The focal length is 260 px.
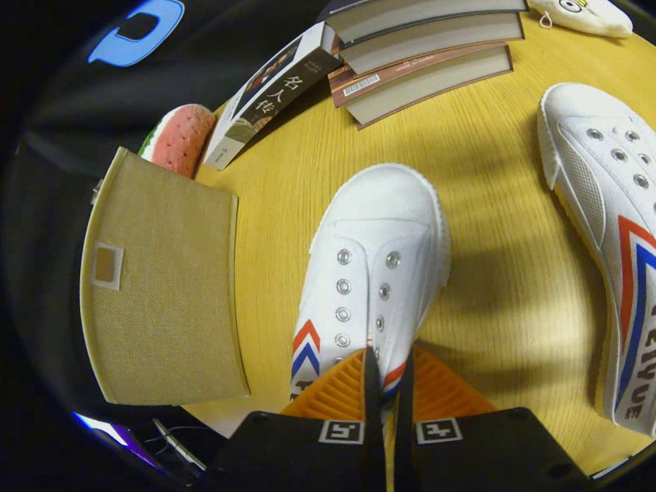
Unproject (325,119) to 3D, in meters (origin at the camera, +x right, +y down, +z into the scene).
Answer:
(-0.010, -0.165, 0.274)

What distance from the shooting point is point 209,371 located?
0.222 metres

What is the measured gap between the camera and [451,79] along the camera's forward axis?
17.1cm

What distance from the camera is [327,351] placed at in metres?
0.146

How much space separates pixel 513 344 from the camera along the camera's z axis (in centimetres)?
11.6

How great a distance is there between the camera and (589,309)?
8.9cm

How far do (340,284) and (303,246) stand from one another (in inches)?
3.80

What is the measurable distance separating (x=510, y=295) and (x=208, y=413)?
1.546 feet

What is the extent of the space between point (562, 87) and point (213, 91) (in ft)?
2.657

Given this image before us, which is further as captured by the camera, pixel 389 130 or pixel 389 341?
pixel 389 130

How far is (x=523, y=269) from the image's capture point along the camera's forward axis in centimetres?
12.3

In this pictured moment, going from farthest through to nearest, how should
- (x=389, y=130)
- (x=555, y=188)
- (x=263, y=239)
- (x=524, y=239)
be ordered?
(x=263, y=239) → (x=389, y=130) → (x=524, y=239) → (x=555, y=188)

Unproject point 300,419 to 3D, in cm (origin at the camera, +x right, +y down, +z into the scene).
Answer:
(-1.4, 6.6, 7.1)

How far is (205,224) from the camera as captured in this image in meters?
0.281

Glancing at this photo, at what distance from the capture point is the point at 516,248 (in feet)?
0.422

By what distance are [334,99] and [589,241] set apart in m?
0.232

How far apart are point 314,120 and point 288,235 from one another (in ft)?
0.537

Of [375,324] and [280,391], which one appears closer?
[375,324]

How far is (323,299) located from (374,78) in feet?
0.690

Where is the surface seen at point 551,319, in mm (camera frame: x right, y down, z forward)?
(121, 49, 104)

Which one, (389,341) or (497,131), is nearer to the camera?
(389,341)

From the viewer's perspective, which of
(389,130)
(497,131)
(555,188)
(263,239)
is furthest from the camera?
(263,239)

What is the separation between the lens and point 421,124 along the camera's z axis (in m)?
0.194
